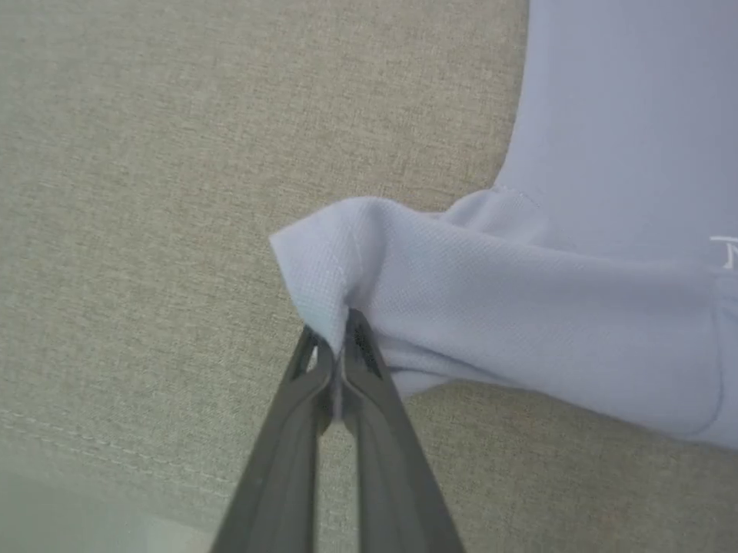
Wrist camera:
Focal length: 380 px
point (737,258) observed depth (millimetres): 152
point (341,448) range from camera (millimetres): 132
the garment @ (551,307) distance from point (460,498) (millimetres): 71
